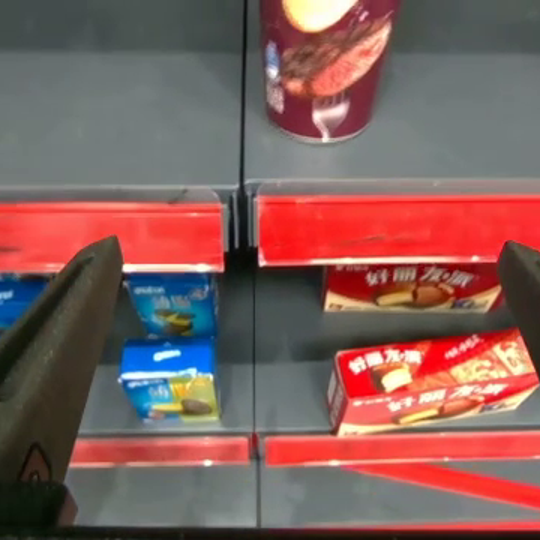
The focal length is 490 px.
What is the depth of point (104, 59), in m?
0.36
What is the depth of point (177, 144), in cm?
30.6
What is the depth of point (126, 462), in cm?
60.6
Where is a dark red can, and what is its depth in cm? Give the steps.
Location: (323, 68)
Opposite edges: (264, 71), (380, 71)
Apparent span = 380 − 264 = 116 px
Actual span ≈ 6.8 cm
Distance = focal length × actual span ÷ apparent span = 490 × 6.8 ÷ 116 = 28.7 cm
